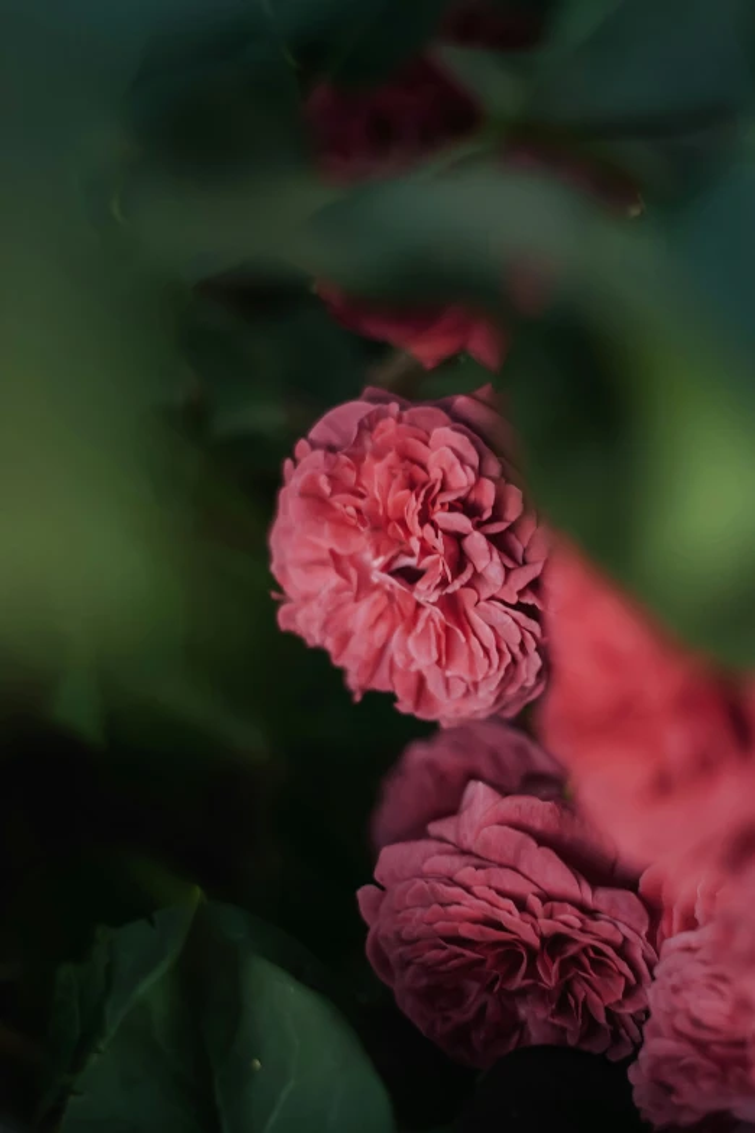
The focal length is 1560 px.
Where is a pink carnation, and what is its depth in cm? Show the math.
Pixel: (412, 556)
Opposite edges: (352, 402), (476, 715)
Apparent span = √((476 - 352)² + (715 - 402)²) = 337 px
True span ≈ 6.2 cm
Depth = focal length × true span / apparent span = 1560 × 6.2 / 337 = 28.7 cm
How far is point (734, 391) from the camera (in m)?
0.260
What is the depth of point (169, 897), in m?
0.328
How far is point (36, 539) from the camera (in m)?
0.321
